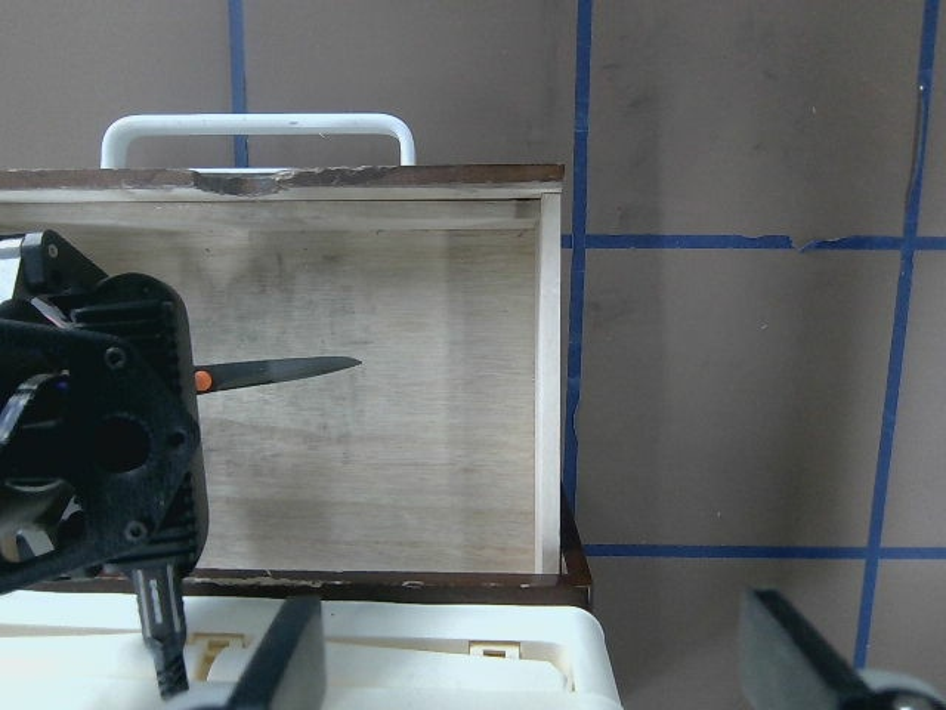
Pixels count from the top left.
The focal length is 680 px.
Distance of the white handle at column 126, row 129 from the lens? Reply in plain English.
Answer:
Looks like 36.3cm.
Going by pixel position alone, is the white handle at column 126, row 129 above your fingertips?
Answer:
Yes.
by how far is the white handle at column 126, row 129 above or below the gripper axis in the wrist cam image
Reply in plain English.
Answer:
Around 15.9cm up, I think.
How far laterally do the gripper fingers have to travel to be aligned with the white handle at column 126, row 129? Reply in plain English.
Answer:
Maybe 19.9cm left.
